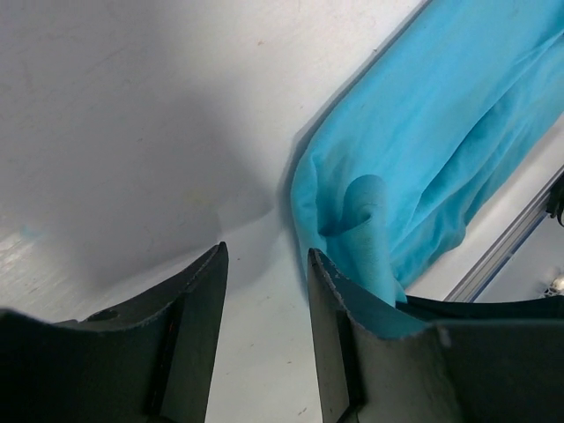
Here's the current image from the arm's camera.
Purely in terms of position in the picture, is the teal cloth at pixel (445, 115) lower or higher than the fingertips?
higher

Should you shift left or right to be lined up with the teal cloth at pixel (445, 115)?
right

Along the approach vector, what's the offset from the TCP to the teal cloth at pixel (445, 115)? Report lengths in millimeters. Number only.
104

